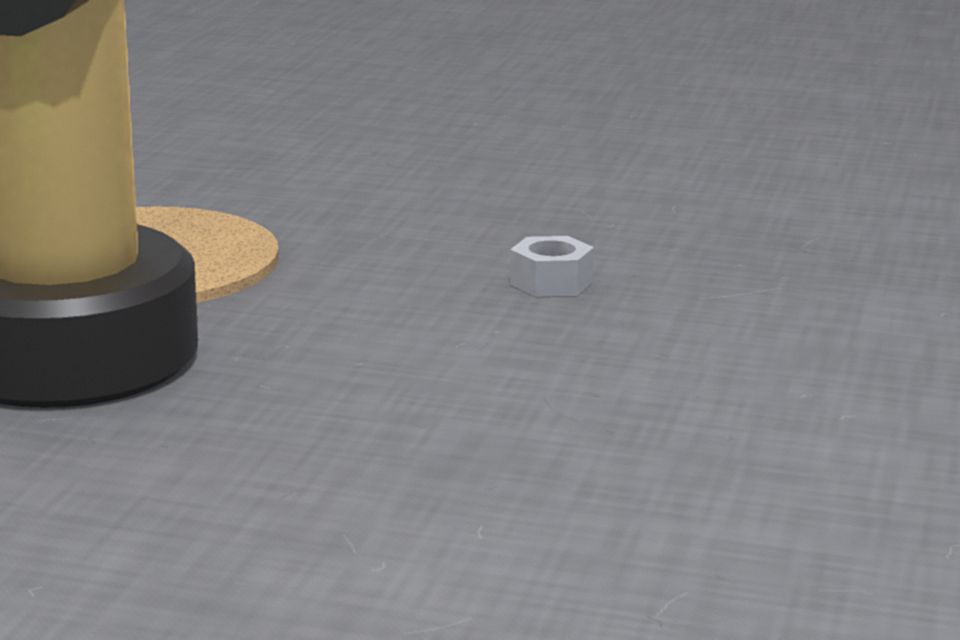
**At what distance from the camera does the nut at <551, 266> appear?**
0.716 metres.

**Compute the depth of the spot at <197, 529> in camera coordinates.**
0.555 metres from the camera.

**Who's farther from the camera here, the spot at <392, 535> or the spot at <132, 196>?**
The spot at <132, 196>, by depth.

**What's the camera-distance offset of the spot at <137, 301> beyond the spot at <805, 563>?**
My estimate is 0.085 metres.

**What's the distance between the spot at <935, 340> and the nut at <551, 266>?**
Estimated: 0.133 metres.

